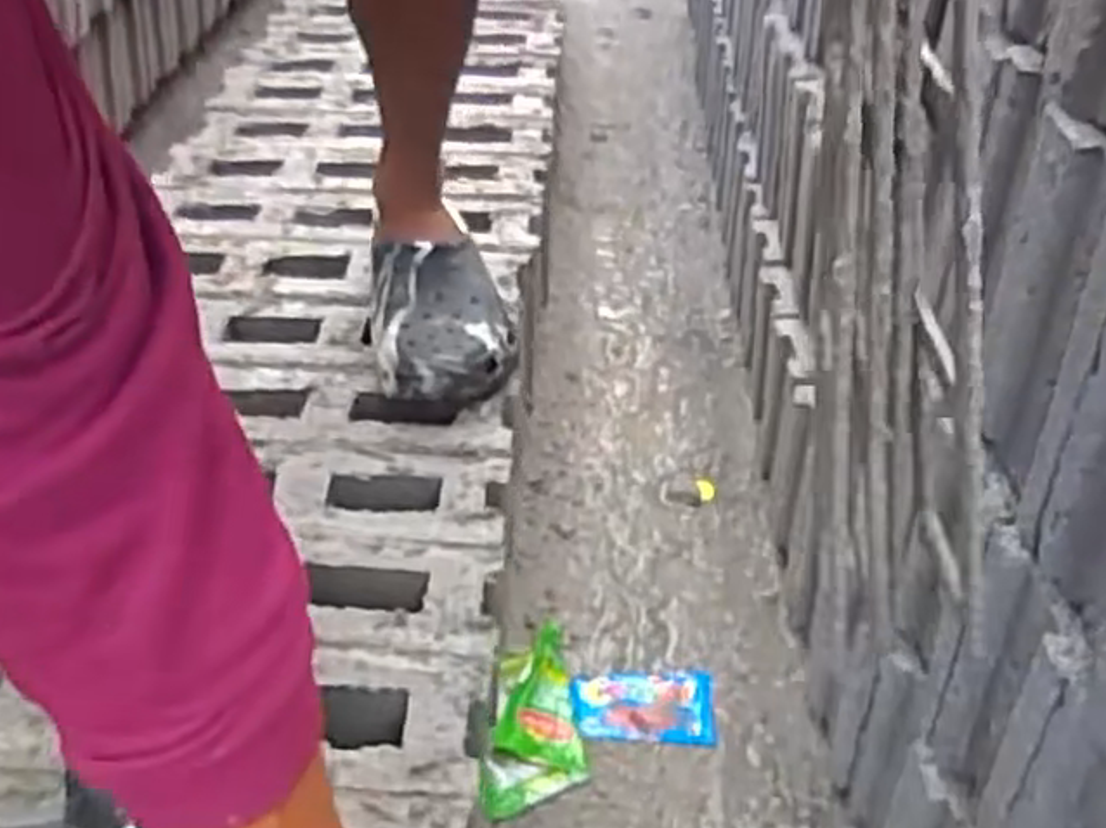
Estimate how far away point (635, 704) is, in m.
0.971
